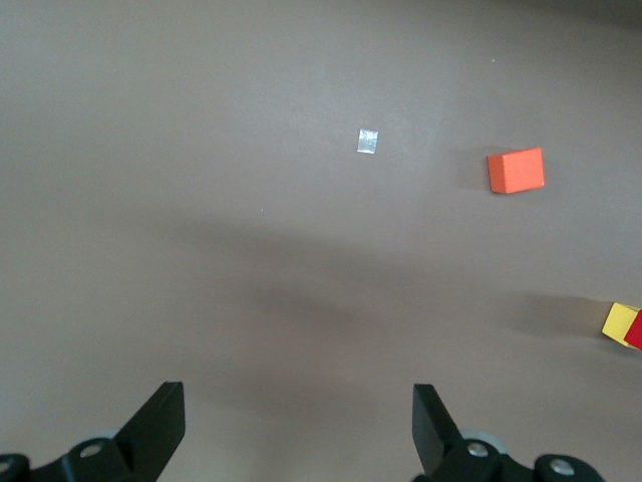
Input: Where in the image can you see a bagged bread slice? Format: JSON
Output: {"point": null}
